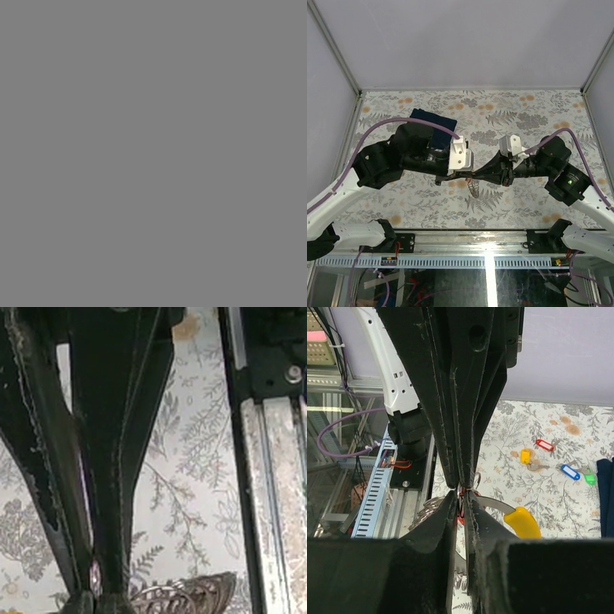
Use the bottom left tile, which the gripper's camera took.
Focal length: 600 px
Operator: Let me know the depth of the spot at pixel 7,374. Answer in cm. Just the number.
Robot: 12.4
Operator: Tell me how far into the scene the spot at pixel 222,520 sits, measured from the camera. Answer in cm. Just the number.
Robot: 49.2
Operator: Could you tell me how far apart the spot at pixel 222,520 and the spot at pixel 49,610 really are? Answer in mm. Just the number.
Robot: 161
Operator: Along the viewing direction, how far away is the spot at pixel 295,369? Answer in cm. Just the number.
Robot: 51.7
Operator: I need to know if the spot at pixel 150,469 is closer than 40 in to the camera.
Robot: Yes.
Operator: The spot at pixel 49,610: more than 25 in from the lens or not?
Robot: No.
